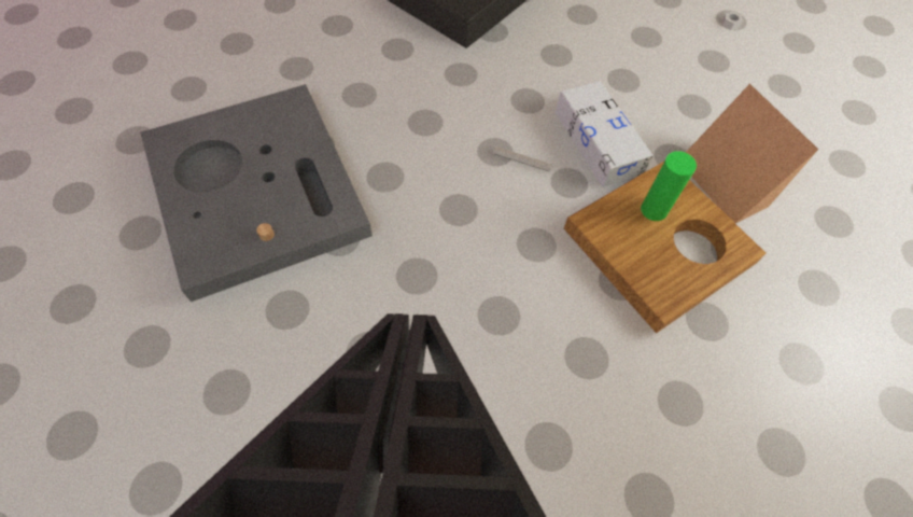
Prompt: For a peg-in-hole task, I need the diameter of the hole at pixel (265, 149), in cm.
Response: 0.8

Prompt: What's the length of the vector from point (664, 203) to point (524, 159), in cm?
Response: 9.5

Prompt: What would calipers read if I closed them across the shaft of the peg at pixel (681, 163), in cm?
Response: 1.7

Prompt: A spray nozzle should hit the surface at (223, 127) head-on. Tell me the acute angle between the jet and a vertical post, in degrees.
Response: 0

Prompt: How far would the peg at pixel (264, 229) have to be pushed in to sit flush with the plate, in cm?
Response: 0.6

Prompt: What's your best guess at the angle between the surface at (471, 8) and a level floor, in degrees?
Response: 0

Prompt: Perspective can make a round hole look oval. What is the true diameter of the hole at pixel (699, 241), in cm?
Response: 3.1

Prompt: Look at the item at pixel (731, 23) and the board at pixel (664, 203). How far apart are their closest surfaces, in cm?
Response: 16.4

